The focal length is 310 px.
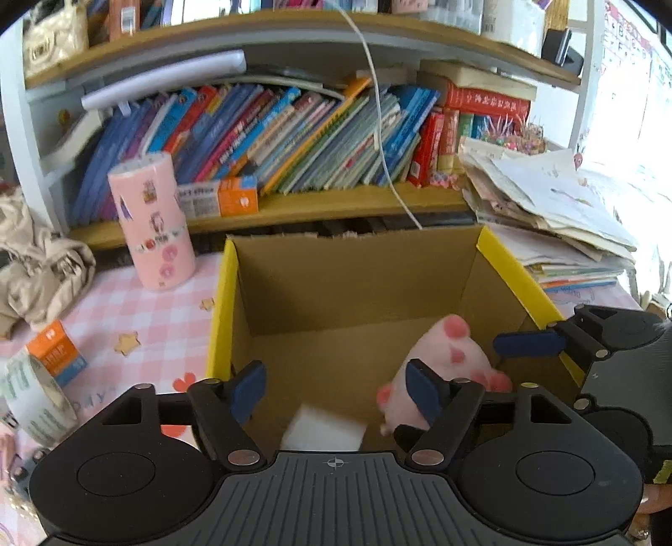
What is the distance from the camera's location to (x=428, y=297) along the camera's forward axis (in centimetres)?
32.3

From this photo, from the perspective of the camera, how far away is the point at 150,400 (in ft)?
0.260

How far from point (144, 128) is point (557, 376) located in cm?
58.6

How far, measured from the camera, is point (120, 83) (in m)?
0.244

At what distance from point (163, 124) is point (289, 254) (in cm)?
33.4

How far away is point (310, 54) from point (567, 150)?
0.526 metres

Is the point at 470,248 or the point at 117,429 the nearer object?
the point at 117,429

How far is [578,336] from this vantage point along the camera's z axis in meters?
0.140

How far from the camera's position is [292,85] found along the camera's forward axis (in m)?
0.384

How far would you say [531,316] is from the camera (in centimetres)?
22.0

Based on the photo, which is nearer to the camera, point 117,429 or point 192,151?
point 117,429

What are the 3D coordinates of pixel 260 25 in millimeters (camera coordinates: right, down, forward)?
(-102, -350, 295)

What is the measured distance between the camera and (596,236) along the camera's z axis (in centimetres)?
31.5

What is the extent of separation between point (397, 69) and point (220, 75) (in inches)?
12.15

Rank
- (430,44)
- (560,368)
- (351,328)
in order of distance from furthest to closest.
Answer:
1. (430,44)
2. (351,328)
3. (560,368)

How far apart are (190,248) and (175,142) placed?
0.180 m

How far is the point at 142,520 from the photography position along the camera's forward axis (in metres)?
0.037

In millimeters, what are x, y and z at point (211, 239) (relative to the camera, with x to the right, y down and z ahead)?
(-198, -80, 458)

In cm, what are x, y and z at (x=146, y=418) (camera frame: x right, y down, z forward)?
(-5.2, 3.5, 6.9)

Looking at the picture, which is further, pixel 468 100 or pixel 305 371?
pixel 468 100

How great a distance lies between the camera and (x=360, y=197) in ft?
1.637

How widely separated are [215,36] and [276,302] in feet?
1.331

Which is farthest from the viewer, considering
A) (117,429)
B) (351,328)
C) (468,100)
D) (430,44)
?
(468,100)
